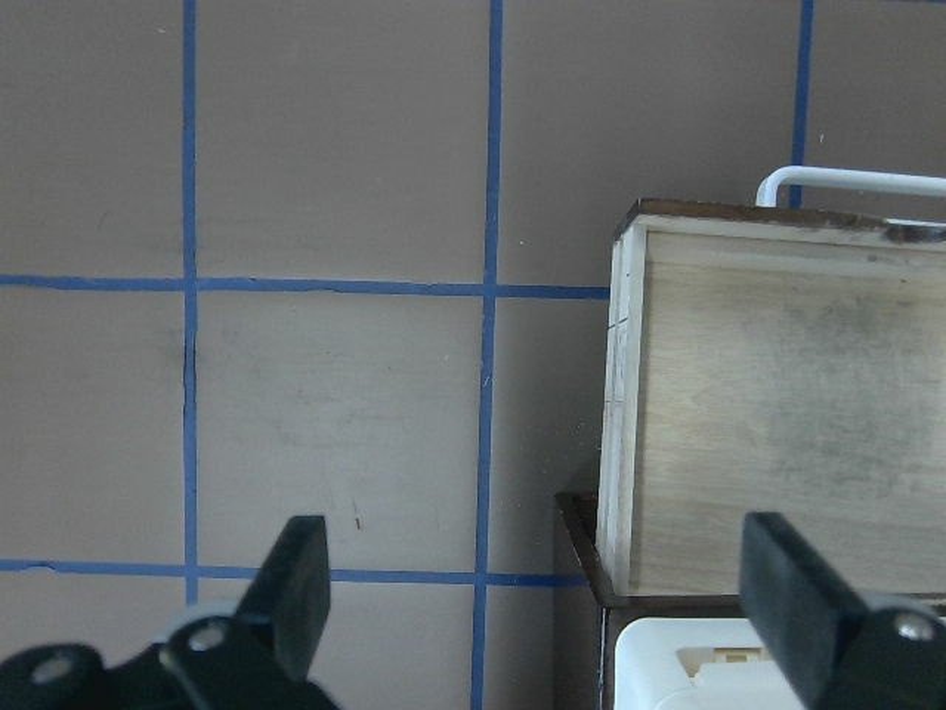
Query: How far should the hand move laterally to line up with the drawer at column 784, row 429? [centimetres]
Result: 17.3 to the right
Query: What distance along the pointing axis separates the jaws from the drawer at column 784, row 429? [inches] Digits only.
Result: 10.9
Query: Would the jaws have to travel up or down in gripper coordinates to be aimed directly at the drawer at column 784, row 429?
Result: down
